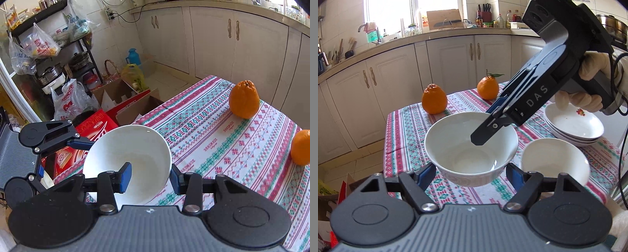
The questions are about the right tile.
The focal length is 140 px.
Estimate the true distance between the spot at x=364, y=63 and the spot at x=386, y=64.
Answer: 18.2 cm
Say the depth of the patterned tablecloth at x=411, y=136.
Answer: 36.3 cm
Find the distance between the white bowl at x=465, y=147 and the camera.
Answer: 20.0 cm
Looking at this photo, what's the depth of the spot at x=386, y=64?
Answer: 81.3 cm
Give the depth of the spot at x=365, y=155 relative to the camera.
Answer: 106.4 cm
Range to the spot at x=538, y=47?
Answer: 88.3 cm
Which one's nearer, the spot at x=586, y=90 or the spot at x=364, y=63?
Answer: the spot at x=586, y=90
